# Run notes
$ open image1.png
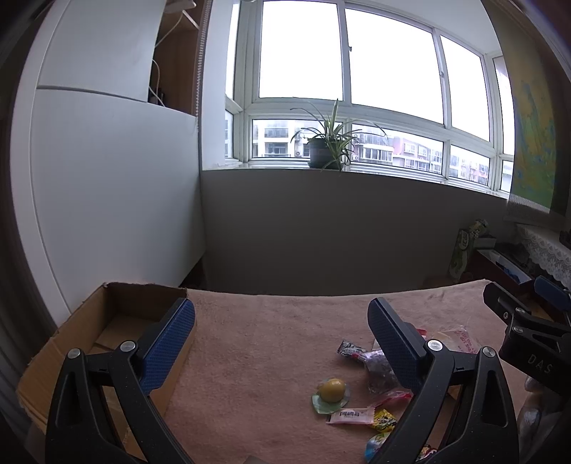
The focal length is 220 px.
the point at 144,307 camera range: 274 mm
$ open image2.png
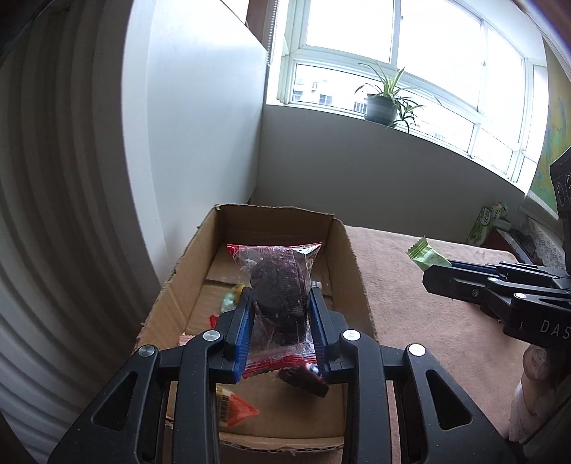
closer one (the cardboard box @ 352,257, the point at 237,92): the cardboard box @ 352,257
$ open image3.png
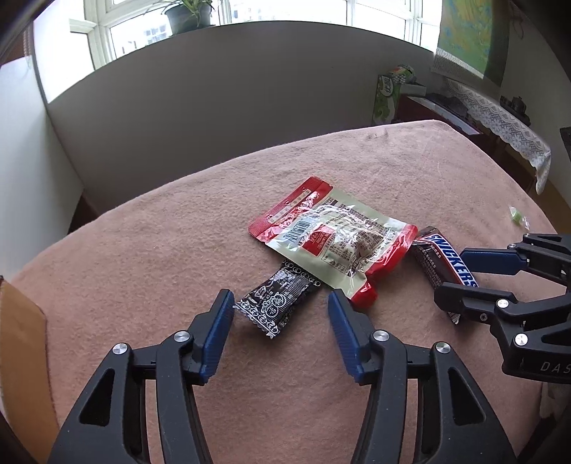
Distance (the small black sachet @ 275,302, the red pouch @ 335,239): 53 mm
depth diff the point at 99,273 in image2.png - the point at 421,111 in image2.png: -966 mm
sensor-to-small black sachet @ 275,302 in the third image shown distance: 116 mm
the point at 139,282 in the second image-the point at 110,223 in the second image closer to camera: the point at 110,223 in the second image
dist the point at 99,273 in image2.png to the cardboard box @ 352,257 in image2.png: 334 mm
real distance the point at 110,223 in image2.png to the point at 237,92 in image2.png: 378 mm
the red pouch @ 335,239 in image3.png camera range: 133 mm
